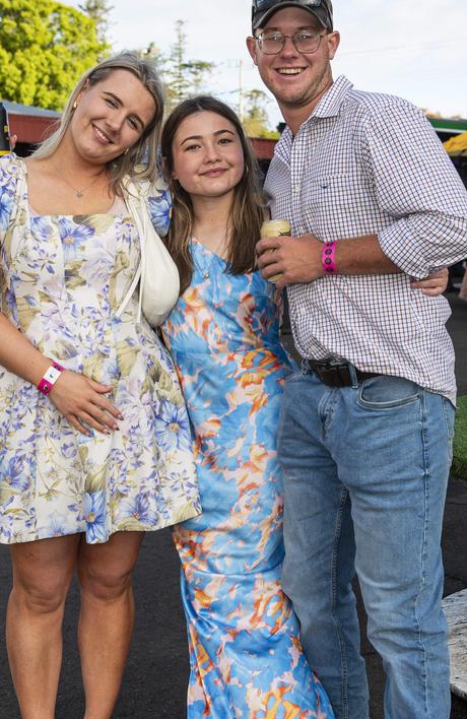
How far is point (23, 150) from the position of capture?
23528 mm

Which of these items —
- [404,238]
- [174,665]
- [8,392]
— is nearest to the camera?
[404,238]

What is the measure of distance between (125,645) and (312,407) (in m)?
0.94

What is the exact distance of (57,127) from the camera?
267cm

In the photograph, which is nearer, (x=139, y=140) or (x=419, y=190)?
(x=419, y=190)

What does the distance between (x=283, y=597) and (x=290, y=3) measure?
153cm

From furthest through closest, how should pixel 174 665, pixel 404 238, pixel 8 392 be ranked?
pixel 174 665 → pixel 8 392 → pixel 404 238

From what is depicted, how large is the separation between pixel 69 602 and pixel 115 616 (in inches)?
60.0

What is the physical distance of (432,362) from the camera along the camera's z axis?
2.17 m

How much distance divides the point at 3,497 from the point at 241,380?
27.2 inches

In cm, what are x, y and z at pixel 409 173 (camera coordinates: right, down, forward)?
(38, -40, 208)

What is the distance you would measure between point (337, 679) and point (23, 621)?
884mm

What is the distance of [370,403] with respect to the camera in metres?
2.15

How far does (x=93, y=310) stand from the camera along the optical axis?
245 cm

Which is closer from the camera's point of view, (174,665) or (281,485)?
(281,485)

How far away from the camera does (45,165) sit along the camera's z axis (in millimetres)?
2522

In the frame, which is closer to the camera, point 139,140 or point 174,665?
point 139,140

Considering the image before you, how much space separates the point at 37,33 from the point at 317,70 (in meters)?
42.7

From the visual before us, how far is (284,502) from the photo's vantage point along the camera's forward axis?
2.50 metres

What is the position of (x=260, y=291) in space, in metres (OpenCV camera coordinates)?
(0.07, -0.18, 2.55)

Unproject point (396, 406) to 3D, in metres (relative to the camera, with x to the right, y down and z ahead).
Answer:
(0.37, 0.11, 2.14)

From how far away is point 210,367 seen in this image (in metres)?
2.54

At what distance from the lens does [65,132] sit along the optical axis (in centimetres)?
256
